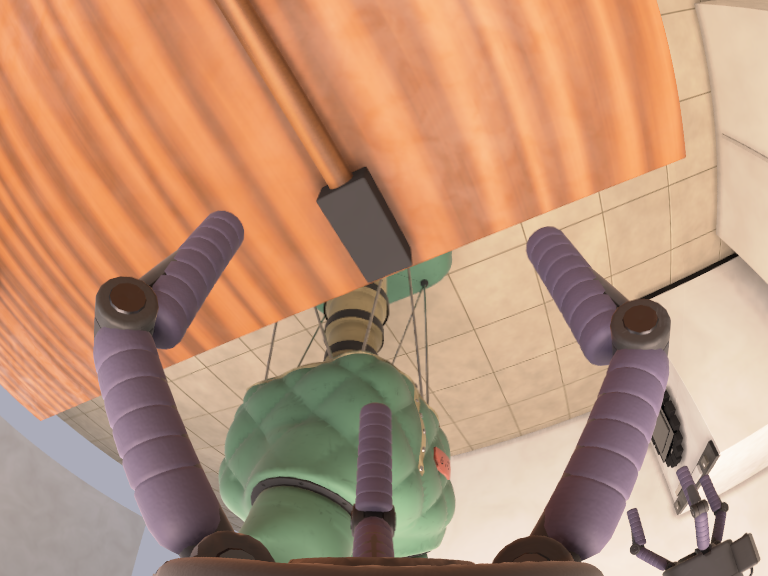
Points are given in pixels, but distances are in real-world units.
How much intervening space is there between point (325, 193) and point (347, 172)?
24 mm

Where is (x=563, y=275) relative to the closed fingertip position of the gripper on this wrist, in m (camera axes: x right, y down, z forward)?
(0.047, -0.010, -0.039)

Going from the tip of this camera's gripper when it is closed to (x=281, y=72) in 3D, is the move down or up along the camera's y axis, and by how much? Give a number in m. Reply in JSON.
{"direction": "up", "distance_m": 0.162}

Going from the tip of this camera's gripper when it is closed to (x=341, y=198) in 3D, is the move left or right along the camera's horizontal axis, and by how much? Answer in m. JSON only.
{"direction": "left", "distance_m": 0.032}

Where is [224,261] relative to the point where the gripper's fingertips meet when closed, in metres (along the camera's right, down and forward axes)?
(-0.043, -0.014, -0.033)

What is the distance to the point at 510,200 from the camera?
320mm

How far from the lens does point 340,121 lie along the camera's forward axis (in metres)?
0.281

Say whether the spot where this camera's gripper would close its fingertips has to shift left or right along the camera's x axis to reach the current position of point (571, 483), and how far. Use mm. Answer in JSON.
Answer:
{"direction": "right", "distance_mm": 32}

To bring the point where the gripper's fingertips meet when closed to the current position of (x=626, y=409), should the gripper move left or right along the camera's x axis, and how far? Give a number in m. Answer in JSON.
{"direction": "right", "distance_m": 0.044}

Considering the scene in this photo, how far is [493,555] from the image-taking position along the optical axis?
169.8 centimetres

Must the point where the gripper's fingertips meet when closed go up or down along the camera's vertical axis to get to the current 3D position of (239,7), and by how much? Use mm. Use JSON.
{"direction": "up", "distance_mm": 205}

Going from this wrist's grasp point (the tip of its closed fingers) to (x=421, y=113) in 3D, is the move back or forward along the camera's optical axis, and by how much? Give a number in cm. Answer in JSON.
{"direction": "forward", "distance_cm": 14.7}

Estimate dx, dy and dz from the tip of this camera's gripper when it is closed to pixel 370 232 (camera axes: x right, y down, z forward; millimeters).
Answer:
(-10, -52, 178)

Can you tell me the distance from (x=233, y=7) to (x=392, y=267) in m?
0.247

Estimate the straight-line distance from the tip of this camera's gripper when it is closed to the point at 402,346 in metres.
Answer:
1.594

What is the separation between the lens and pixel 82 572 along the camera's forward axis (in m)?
2.695

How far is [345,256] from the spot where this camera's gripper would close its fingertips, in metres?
0.234

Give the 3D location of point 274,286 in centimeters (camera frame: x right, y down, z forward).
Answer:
(-11.2, -0.2, 38.0)

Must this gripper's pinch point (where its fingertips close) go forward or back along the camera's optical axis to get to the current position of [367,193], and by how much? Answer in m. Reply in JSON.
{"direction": "forward", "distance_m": 0.158}
